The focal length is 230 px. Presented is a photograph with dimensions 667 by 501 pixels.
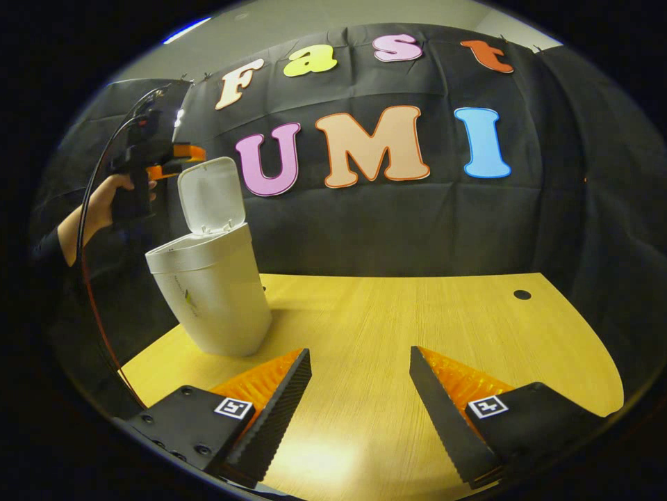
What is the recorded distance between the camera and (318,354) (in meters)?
0.403

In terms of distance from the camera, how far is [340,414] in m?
0.255

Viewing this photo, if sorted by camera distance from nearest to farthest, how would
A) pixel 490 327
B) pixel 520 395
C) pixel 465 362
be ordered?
pixel 520 395 < pixel 465 362 < pixel 490 327

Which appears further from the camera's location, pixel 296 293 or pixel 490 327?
pixel 296 293

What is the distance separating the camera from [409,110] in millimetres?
583

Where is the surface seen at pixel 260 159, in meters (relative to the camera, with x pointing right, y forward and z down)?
(-0.283, 0.778, -0.393)

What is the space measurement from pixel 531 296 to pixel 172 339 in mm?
1007

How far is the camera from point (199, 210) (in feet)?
1.713

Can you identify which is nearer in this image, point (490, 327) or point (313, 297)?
point (490, 327)

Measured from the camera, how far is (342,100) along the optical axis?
63.5 centimetres

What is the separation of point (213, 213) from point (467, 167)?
2.430 ft

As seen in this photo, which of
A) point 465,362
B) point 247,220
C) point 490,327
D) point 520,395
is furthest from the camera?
point 247,220

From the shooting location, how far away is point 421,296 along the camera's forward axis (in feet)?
1.839

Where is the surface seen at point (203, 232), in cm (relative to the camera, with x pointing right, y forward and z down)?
(-34.6, 53.8, -6.4)

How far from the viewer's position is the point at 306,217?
0.800 m

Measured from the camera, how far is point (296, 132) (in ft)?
2.338

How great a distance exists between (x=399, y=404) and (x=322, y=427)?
123 millimetres

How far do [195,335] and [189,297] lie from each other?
11.9 centimetres

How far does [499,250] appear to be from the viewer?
2.026ft

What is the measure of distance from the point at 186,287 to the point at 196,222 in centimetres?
27.1

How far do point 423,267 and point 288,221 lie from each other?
0.510m

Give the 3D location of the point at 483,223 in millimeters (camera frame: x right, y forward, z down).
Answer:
(474, 615, -111)
